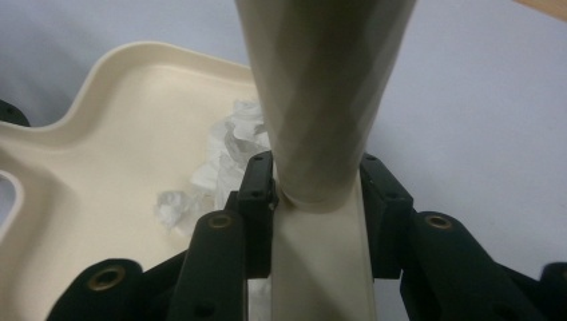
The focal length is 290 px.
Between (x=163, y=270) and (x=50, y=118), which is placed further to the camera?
(x=50, y=118)

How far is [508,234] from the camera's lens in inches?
6.17

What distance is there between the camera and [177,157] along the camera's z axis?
6.89 inches

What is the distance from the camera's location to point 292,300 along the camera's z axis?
7.1cm

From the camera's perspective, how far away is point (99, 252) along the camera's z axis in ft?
0.50

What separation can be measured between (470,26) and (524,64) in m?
0.05

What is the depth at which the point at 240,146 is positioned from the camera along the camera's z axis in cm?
14.9

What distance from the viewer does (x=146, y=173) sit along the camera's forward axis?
0.17 metres

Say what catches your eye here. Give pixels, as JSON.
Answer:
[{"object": "cream brush handle", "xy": [321, 100]}]

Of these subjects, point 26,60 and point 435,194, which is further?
point 26,60

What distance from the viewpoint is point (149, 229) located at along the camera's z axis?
0.16 metres

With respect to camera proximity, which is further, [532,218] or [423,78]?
[423,78]

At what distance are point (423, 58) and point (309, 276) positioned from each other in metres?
0.20

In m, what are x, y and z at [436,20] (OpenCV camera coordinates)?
(0.121, -0.110, 0.227)

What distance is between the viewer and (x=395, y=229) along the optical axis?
0.08m

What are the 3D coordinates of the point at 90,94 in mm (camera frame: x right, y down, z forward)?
(-107, -37, 160)

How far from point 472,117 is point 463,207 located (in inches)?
2.55

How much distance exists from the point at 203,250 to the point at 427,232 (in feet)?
0.17
